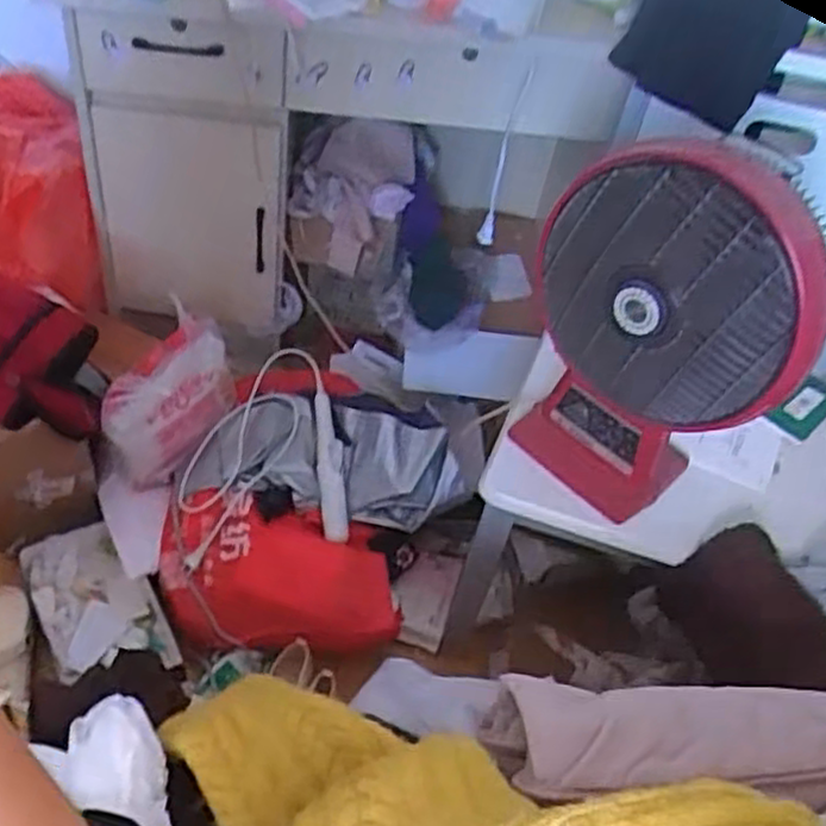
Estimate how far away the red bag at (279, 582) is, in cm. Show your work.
Edge pixels: (158, 569), (391, 582)
Real size: about 34.6 cm
Apparent size = sqrt((391 - 158)^2 + (582 - 569)^2) = 233 px
Focal length: about 850 px
Depth = focal length * real size / apparent size = 850 * 34.6 / 233 = 126.2 cm
